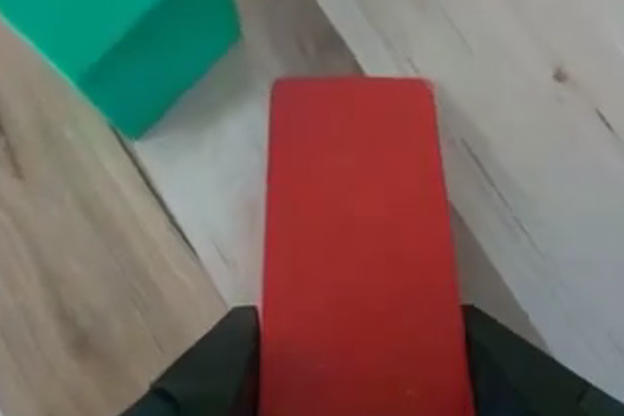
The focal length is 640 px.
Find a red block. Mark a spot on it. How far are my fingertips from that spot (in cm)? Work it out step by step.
Where the fingertips would meet: at (354, 342), depth ~ 11.0 cm
Red block: at (363, 345), depth ~ 9.2 cm
Ahead = object depth - fingertip depth = 9.2 - 11.0 = -1.8 cm
Right of the fingertips ~ 0.0 cm
Down from the fingertips ~ -0.2 cm
Total distance = sqrt(ahead**2 + right**2 + down**2) = sqrt((-1.8)**2 + 0.0**2 + (-0.2)**2) = 1.8 cm
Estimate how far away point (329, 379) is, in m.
0.091
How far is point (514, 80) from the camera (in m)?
0.119
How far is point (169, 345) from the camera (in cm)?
11.4
